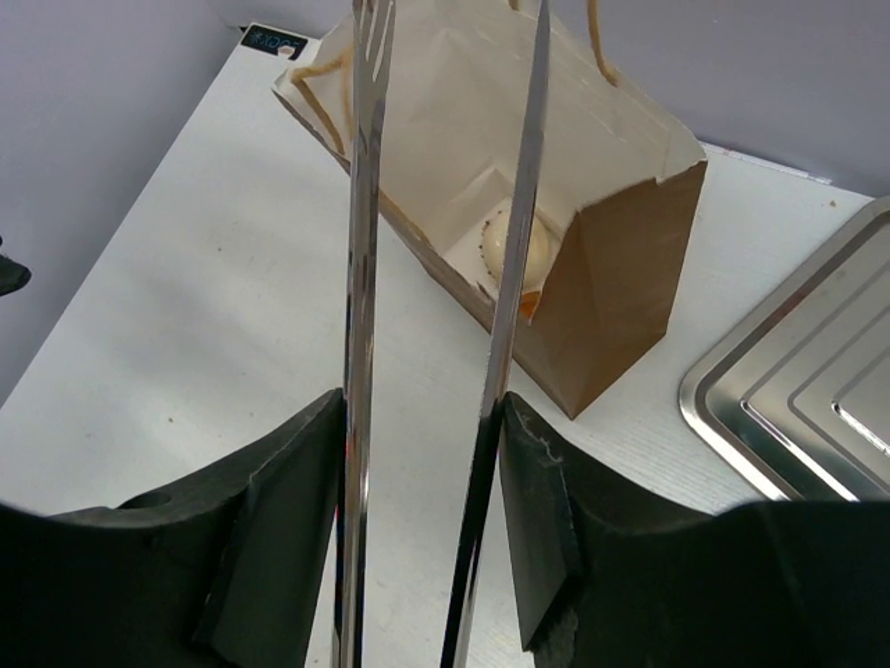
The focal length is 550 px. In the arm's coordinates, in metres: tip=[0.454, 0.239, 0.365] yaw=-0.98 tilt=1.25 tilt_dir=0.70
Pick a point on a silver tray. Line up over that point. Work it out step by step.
Silver tray: at (789, 397)
Spot straight below the gripper: (562, 494)
Error right in the picture ≈ 0.182 m
Error up in the picture ≈ 0.070 m
Picture right, in the arm's axes = (cos(yaw), sin(yaw)) = (cos(-0.98), sin(-0.98)) = (0.557, -0.830)
Picture up, in the arm's axes = (-sin(yaw), cos(yaw)) = (0.830, 0.557)
Move = error right × picture right + error up × picture up = 0.182 × (0.557, -0.830) + 0.070 × (0.830, 0.557) = (0.159, -0.112) m
Target = tip + move = (0.454, 0.239) + (0.159, -0.112) = (0.613, 0.127) m
Length of the move = √(0.159² + (-0.112)²) = 0.194 m
Lined up before the move (within 0.02 m)? 0.194 ≥ 0.02, so no
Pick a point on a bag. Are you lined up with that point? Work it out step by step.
Bag: at (579, 319)
Spot straight below the gripper: (562, 494)
Error right in the picture ≈ 0.035 m
Error up in the picture ≈ 0.079 m
Picture right, in the arm's axes = (cos(yaw), sin(yaw)) = (cos(-0.98), sin(-0.98)) = (0.557, -0.830)
Picture up, in the arm's axes = (-sin(yaw), cos(yaw)) = (0.830, 0.557)
Move = error right × picture right + error up × picture up = 0.035 × (0.557, -0.830) + 0.079 × (0.830, 0.557) = (0.085, 0.015) m
Target = tip + move = (0.454, 0.239) + (0.085, 0.015) = (0.539, 0.254) m
Length of the move = √(0.085² + 0.015²) = 0.086 m
Lined up (within 0.02 m)? 0.086 ≥ 0.02, so no
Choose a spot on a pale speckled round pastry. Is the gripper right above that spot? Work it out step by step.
Pale speckled round pastry: at (495, 228)
Spot straight below the gripper: (562, 494)
Error right in the picture ≈ -0.041 m
Error up in the picture ≈ 0.236 m
Picture right, in the arm's axes = (cos(yaw), sin(yaw)) = (cos(-0.98), sin(-0.98)) = (0.557, -0.830)
Picture up, in the arm's axes = (-sin(yaw), cos(yaw)) = (0.830, 0.557)
Move = error right × picture right + error up × picture up = -0.041 × (0.557, -0.830) + 0.236 × (0.830, 0.557) = (0.173, 0.165) m
Target = tip + move = (0.454, 0.239) + (0.173, 0.165) = (0.627, 0.404) m
Length of the move = √(0.173² + 0.165²) = 0.239 m
Lined up (within 0.02 m)? 0.239 ≥ 0.02, so no
